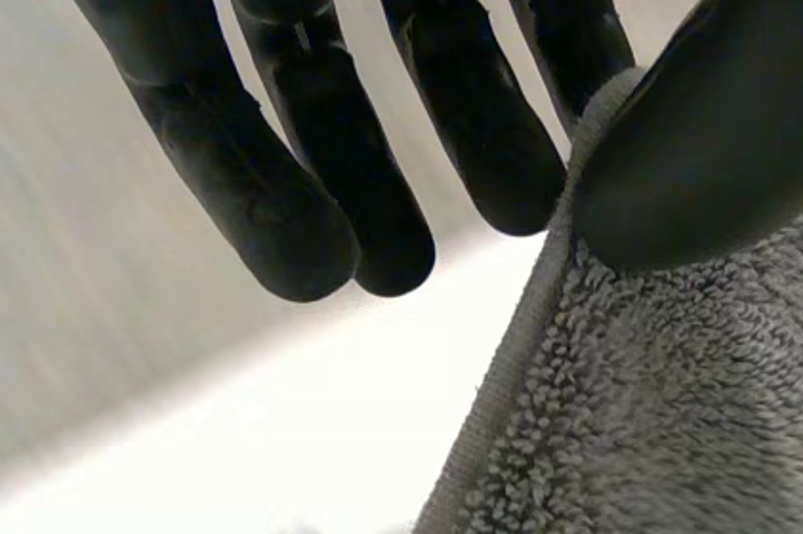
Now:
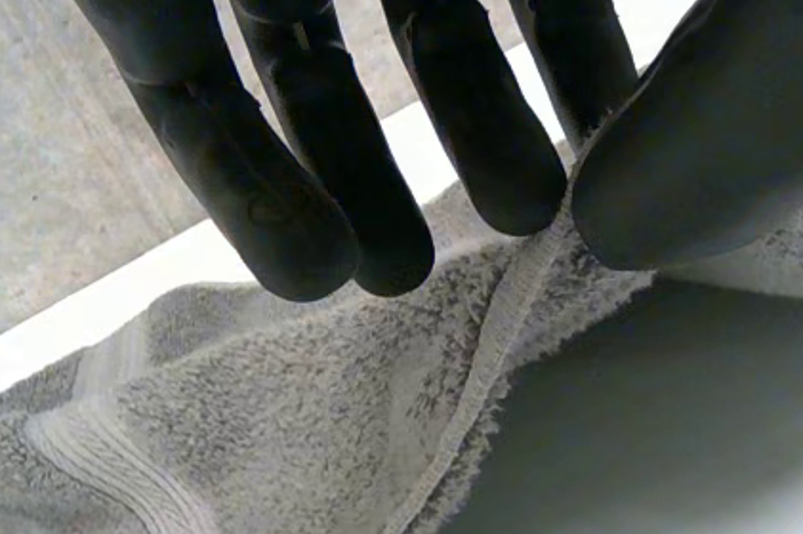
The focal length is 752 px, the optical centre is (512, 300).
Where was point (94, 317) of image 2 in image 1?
[348, 356]
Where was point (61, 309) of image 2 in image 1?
[312, 342]
